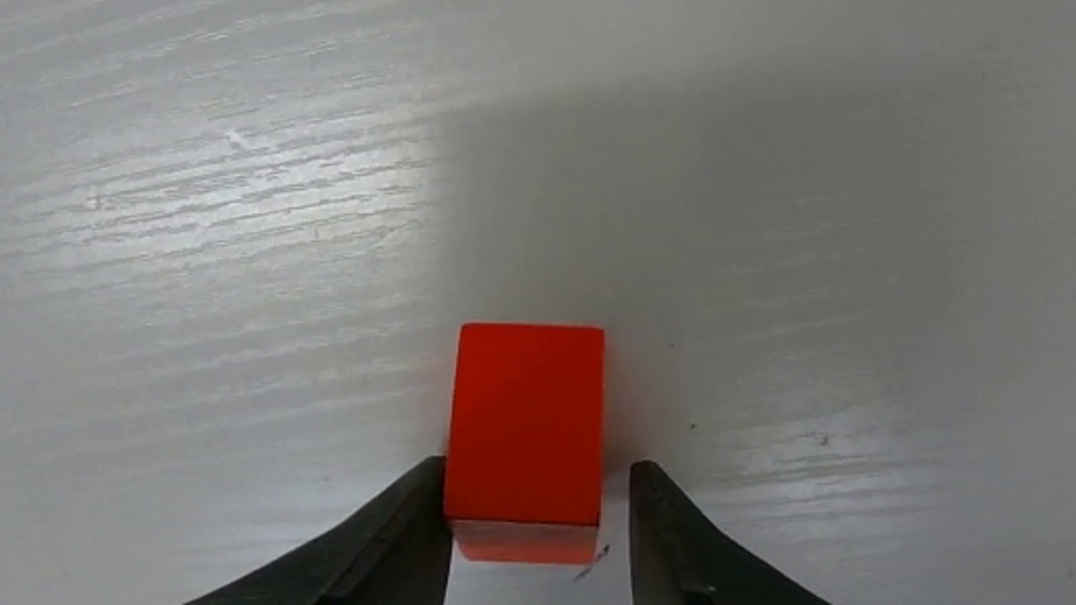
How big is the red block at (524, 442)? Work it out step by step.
Real span ~ 3.1 cm
Opposite edges: (521, 520), (530, 324)
Apparent span = sqrt((530 - 521)**2 + (520 - 324)**2) = 196 px
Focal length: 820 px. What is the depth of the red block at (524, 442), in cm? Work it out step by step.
Depth = focal length * real span / apparent span = 820 * 3.1 / 196 = 13.0 cm
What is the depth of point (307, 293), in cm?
13.8
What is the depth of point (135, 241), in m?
0.135
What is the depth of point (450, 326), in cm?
14.0
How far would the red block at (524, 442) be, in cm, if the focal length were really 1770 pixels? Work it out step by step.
Depth = focal length * real span / apparent span = 1770 * 3.1 / 196 = 28.0 cm
